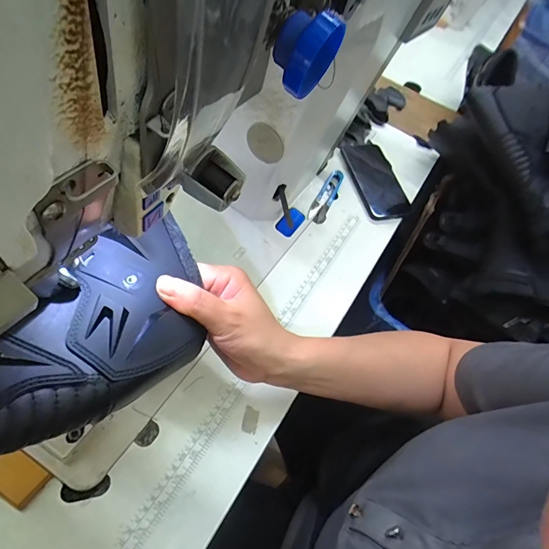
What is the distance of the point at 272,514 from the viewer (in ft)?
1.698

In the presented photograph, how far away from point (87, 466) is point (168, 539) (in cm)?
10.2

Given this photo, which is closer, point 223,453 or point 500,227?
point 223,453

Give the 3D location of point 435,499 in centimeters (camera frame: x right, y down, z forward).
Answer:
(10.8, 15.1, 24.2)

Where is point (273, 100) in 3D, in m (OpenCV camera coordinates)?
(-0.001, -0.173, 0.358)

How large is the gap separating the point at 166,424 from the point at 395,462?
0.225 metres

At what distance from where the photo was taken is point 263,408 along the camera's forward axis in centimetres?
39.7

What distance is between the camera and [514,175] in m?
0.510

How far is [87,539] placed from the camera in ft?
1.035

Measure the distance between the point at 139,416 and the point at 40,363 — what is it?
0.207 meters

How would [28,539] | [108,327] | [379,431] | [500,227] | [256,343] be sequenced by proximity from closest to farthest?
[108,327]
[256,343]
[28,539]
[379,431]
[500,227]

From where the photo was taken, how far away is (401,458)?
11.41 inches

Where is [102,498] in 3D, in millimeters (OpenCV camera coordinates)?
(-159, 207, 333)

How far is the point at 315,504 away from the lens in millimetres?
469

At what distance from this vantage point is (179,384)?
39.2cm

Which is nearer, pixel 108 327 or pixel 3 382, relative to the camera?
pixel 3 382

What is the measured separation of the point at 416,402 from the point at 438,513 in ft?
0.442

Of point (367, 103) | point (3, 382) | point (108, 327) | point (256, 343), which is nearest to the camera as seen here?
point (3, 382)

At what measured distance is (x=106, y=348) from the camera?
0.215m

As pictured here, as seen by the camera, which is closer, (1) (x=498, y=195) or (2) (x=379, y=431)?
(2) (x=379, y=431)

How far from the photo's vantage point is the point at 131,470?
349 mm

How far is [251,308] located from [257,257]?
22.7 centimetres

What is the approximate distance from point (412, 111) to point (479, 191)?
0.261 metres
